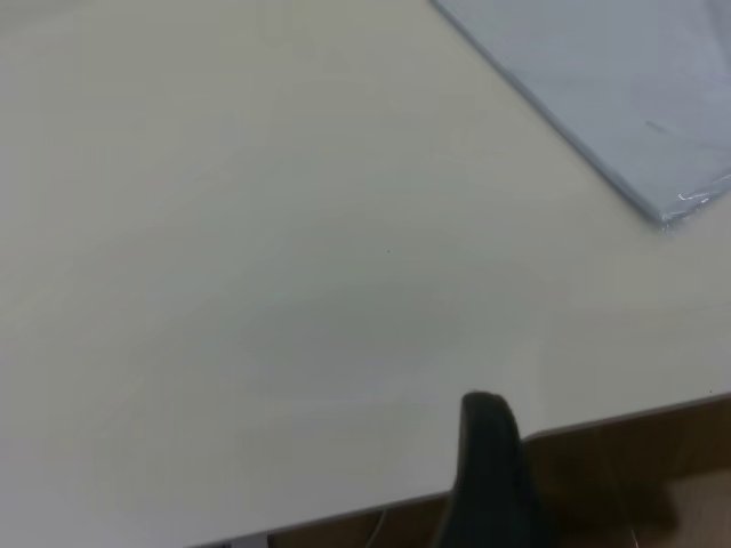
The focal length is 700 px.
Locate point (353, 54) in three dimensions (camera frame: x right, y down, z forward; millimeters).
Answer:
(-17, -198, 607)

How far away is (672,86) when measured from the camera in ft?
1.887

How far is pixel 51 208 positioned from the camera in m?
0.551

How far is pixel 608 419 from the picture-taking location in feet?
1.537

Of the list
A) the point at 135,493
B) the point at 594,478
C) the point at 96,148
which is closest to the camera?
the point at 135,493

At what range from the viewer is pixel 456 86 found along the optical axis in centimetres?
58.8

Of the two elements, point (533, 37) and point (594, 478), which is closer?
point (533, 37)

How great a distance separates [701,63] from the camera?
1.916ft

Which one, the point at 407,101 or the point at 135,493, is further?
the point at 407,101

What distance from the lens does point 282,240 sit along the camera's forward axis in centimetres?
53.3

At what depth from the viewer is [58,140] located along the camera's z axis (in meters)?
0.578

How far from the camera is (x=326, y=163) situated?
1.841 ft

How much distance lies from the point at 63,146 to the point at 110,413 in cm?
23.4

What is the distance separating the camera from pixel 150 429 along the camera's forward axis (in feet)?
1.554

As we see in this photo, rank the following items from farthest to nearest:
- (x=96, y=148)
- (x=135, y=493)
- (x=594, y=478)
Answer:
(x=594, y=478) > (x=96, y=148) > (x=135, y=493)

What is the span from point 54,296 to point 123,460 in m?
0.139

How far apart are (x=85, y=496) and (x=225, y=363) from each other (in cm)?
12.1

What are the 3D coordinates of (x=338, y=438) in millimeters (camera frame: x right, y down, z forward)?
(-23, 105, 467)

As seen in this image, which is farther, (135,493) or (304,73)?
(304,73)

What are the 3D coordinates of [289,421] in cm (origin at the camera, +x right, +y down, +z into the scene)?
(-5.7, 9.4, 47.3)

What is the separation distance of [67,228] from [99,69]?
15.8cm

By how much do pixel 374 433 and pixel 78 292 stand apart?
9.53 inches

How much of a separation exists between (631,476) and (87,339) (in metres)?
0.997
